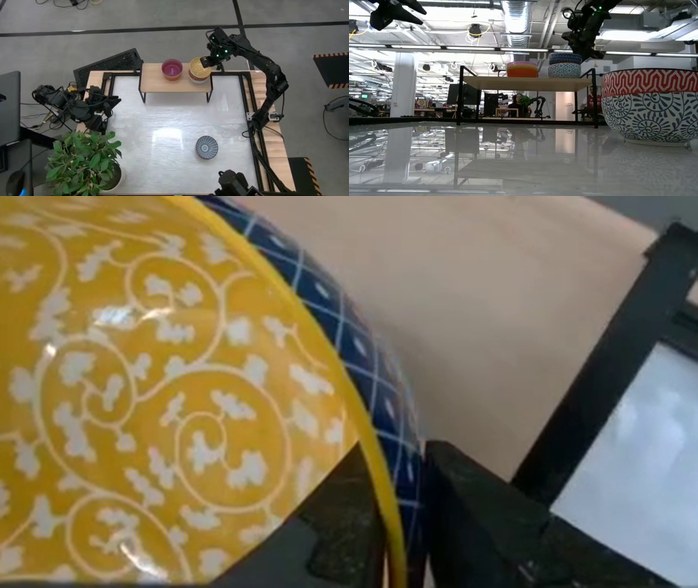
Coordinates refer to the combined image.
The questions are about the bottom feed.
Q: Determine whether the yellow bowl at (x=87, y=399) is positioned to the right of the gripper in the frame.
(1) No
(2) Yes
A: (1)
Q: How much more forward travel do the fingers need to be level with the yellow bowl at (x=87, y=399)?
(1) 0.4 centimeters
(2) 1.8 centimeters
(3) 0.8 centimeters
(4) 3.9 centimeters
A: (4)
